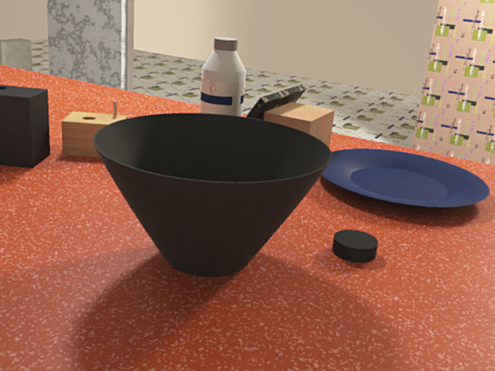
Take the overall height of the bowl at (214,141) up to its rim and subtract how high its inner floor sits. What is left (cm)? 8.5
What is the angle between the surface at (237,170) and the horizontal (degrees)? 60
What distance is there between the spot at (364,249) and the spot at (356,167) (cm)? 22.9
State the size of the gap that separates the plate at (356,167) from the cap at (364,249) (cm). 7.7
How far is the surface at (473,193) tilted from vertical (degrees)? 78
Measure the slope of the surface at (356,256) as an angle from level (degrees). 90
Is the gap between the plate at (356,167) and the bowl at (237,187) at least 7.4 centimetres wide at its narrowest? Yes.
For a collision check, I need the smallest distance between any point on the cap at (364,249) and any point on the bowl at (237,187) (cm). 5.4
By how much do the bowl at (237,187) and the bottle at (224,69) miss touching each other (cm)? 24.2
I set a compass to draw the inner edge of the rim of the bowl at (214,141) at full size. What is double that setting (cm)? 16.3
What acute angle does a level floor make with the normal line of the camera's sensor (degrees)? 20
